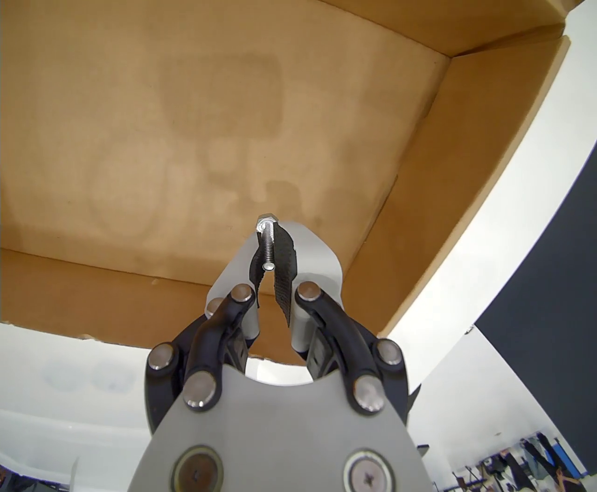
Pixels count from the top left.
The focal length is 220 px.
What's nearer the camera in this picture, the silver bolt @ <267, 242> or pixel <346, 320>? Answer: Pixel <346, 320>
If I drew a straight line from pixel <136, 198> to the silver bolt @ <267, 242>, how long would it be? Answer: 0.100 metres
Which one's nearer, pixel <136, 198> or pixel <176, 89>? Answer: Pixel <176, 89>
